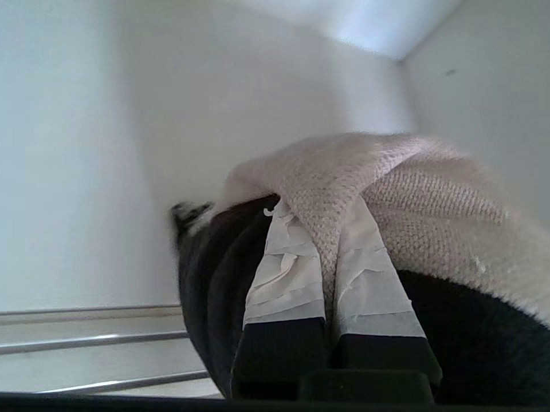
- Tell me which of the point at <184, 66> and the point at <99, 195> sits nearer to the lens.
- That's the point at <99, 195>.
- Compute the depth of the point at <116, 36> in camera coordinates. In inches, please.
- It's about 19.6 inches away.
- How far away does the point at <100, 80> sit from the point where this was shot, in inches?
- I'd say 18.3 inches.
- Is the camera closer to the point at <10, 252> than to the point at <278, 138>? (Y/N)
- Y
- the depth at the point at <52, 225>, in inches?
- Maybe 15.0 inches.
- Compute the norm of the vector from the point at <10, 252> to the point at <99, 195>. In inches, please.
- roughly 3.9 inches
